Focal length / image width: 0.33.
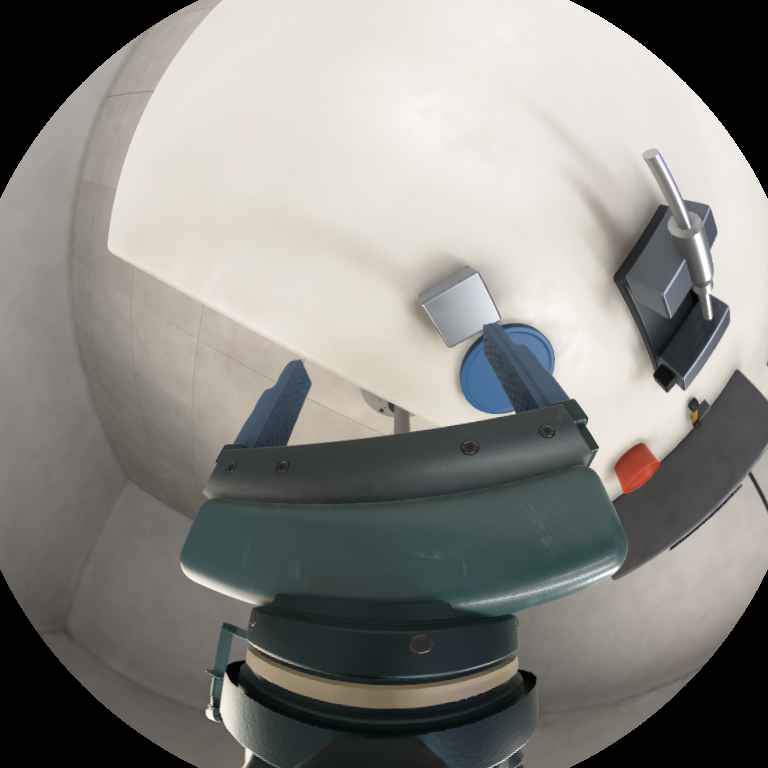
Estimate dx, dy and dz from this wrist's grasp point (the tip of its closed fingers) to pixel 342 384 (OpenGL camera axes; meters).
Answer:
(-0.208, -0.020, -1.098)

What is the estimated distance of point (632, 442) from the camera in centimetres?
31.4

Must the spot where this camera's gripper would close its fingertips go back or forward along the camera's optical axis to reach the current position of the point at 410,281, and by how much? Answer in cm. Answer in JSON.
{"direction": "forward", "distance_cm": 4.4}

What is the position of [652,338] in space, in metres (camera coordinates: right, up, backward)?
(0.323, 0.055, -0.184)

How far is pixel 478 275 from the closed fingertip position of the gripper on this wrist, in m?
0.086

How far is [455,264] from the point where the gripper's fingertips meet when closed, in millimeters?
100

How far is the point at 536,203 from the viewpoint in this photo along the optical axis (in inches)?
5.74

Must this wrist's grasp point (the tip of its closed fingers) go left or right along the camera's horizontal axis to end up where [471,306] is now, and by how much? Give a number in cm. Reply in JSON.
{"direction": "right", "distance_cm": 6.0}

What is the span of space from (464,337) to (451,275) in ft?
0.164

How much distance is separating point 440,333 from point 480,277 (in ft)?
0.172

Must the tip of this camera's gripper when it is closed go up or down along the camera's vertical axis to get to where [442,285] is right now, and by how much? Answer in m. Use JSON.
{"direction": "up", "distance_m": 0.056}

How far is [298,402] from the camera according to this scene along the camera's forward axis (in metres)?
0.141

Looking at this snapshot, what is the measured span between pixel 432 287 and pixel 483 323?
4.8cm

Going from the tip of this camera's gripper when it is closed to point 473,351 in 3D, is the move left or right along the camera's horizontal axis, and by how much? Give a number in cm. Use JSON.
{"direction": "right", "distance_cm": 7.6}

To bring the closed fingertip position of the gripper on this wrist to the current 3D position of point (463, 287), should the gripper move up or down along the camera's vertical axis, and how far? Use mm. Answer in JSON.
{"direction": "up", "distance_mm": 51}

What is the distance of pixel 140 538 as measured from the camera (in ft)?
7.011

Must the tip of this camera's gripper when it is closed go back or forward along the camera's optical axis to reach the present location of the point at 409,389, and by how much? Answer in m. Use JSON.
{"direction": "forward", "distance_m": 0.106}

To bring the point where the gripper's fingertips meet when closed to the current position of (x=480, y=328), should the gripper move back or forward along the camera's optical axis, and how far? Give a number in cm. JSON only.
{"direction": "forward", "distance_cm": 3.3}

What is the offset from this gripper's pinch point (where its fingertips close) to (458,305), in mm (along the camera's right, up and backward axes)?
(50, 40, -24)

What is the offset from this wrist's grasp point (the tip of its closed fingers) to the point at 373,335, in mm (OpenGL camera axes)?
(-14, 26, -73)
